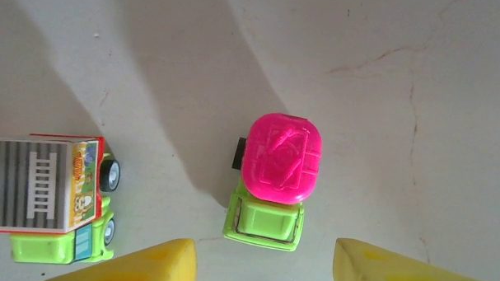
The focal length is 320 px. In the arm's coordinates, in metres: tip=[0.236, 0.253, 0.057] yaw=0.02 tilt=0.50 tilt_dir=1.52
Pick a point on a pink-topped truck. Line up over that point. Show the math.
Pink-topped truck: pixel (276, 169)
Spot straight below the gripper: (264, 243)
Gap right in the image ≈ 0.003 m
Gap up in the image ≈ 0.025 m
Image right, in the arm's axes = (cos(yaw), sin(yaw)) = (cos(0.02), sin(0.02)) = (1.000, 0.020)
Image up, in the arm's axes = (-sin(yaw), cos(yaw)) = (-0.020, 1.000)
Move = gap right × image right + gap up × image up = 0.003 × (1.000, 0.020) + 0.025 × (-0.020, 1.000) = (0.003, 0.025) m
Goal = tip + move = (0.236, 0.253) + (0.003, 0.025) = (0.239, 0.278) m
Length of the move = √(0.003² + 0.025²) = 0.025 m
Already lined up (within 0.02 m)? 0.025 ≥ 0.02, so no
